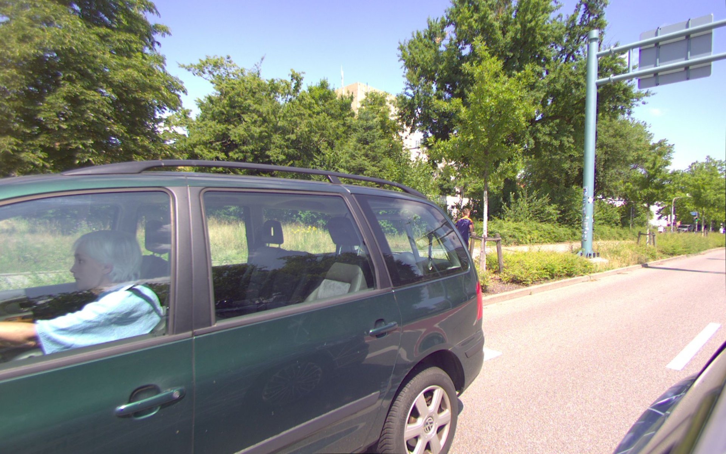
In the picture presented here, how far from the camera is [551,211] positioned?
2427 centimetres

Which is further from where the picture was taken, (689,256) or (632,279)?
(689,256)

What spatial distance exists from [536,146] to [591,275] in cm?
1845

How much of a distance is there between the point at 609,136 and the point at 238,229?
1513 inches

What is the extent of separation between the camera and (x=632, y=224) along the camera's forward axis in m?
36.3

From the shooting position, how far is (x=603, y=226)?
29.1m

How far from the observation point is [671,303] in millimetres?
7155

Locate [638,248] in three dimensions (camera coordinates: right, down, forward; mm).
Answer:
(11265, 985, 15069)

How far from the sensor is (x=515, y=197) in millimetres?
25803

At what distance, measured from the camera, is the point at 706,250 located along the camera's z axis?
2131 cm

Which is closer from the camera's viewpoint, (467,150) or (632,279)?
(467,150)

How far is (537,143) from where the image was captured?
27.0 m

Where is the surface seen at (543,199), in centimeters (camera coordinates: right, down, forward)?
(1187, -141, 2401)

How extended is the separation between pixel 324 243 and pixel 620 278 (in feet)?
37.0

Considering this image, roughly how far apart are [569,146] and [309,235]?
2620 centimetres

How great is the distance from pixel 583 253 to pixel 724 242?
23769 millimetres

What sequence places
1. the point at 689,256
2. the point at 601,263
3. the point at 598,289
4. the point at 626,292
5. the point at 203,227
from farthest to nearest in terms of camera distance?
1. the point at 689,256
2. the point at 601,263
3. the point at 598,289
4. the point at 626,292
5. the point at 203,227

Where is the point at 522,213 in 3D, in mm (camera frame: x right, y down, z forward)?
(9730, -507, 22314)

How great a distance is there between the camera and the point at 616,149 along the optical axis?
3620 centimetres

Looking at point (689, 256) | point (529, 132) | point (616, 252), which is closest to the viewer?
point (616, 252)

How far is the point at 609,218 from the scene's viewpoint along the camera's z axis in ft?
104

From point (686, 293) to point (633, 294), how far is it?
1.22 m

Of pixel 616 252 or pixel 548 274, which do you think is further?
pixel 616 252
